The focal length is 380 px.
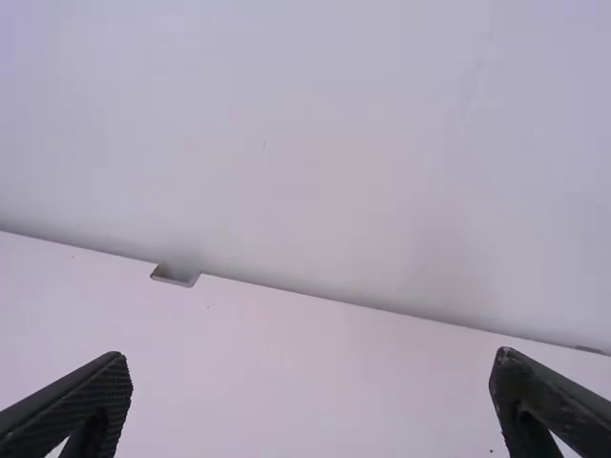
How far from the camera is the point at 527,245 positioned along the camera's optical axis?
45.0 centimetres

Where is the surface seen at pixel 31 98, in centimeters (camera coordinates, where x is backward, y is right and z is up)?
(-45.7, -34.0, 16.6)

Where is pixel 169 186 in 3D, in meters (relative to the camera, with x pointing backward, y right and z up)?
(-0.496, -0.182, 0.062)

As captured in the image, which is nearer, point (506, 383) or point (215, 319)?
point (506, 383)

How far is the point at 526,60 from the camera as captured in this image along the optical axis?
34.5 cm

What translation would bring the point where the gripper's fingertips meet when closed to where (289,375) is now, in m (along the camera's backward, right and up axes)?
(-0.328, -0.020, -0.126)

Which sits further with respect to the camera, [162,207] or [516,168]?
[162,207]

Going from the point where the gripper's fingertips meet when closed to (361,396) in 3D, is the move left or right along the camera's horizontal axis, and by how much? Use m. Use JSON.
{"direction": "right", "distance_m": 0.059}

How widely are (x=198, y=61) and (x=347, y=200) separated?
229 mm

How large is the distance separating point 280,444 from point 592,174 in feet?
1.387

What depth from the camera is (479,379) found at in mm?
441

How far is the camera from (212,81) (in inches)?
15.99

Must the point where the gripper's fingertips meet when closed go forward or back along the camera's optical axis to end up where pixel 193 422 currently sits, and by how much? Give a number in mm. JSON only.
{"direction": "forward", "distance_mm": 274}

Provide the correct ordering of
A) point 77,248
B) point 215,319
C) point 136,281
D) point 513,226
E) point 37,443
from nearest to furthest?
point 37,443
point 513,226
point 215,319
point 136,281
point 77,248

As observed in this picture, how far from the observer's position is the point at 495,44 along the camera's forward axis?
343 mm

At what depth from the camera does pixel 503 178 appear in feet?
1.346

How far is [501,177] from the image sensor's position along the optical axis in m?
0.410

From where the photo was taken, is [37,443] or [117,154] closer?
[37,443]

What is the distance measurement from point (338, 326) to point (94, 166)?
1.276ft

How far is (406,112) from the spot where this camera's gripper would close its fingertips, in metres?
0.351

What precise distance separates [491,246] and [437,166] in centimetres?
13.0

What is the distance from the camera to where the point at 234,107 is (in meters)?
0.419

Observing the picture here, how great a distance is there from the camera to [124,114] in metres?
0.447

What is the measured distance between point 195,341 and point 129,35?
13.69 inches

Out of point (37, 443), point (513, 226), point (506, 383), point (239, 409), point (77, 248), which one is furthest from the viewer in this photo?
point (77, 248)

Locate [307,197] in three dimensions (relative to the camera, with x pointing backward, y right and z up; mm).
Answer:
(-469, 1, 44)

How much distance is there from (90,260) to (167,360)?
222mm
